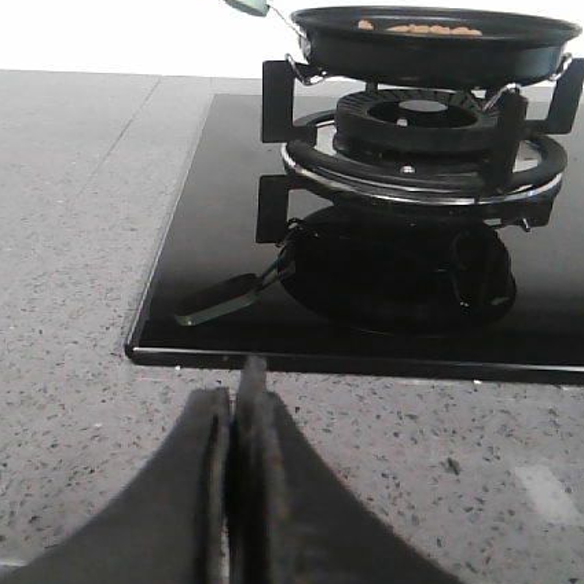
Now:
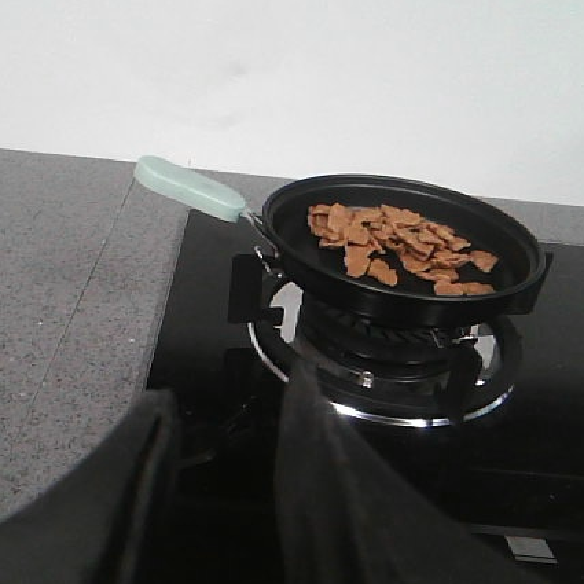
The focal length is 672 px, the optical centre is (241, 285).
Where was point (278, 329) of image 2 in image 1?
[311, 145]
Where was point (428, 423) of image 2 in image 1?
[471, 202]
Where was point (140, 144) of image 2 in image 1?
[161, 52]
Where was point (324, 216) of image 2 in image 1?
hidden
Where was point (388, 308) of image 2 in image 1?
[430, 63]
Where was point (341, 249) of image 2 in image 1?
hidden
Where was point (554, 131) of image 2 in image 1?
[575, 6]
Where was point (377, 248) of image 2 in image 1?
hidden
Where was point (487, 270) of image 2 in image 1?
hidden
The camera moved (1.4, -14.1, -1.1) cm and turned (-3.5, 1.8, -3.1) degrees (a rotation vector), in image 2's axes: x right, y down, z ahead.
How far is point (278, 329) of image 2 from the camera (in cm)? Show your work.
Match in image 1: (311, 145)
Lens distortion: small
With the camera's turn undone = (311, 145) rotated by (3.5, -1.8, 3.1) degrees = (299, 106)
Shift in y = 106 − 329 = -223 px
Pixels from centre = 106 − 285 = -179 px
Depth = (focal length × move down − pixels from centre × move ahead) / shift = (672 × (-14.1) − (-179) × (-1.1)) / (-223) = (-9475.2 − 196.9) / (-223) = -9672.1 / (-223) = 43.4 cm
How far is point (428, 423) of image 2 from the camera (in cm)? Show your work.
Match in image 1: (471, 202)
Lens distortion: small
With the camera's turn undone = (471, 202) rotated by (3.5, -1.8, 3.1) degrees = (455, 173)
Shift in y = 173 − 423 = -250 px
Pixels from centre = 173 − 285 = -112 px
Depth = (focal length × move down − pixels from centre × move ahead) / shift = (672 × (-14.1) − (-112) × (-1.1)) / (-250) = (-9475.2 − 123.2) / (-250) = -9598.4 / (-250) = 38.4 cm
